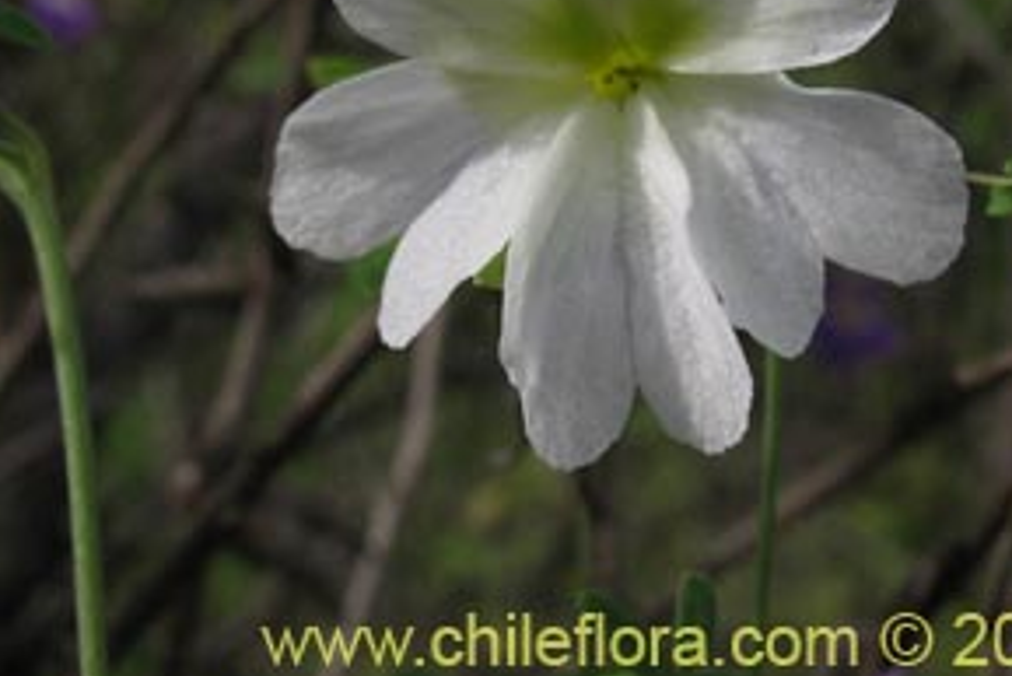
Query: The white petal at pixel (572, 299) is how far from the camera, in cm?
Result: 20.8 cm.
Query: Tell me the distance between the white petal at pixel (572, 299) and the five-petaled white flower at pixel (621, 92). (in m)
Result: 0.018 m.
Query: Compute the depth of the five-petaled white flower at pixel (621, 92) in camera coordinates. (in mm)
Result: 219 mm.
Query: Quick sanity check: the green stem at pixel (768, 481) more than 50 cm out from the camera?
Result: No.
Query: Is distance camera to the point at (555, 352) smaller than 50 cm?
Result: Yes.
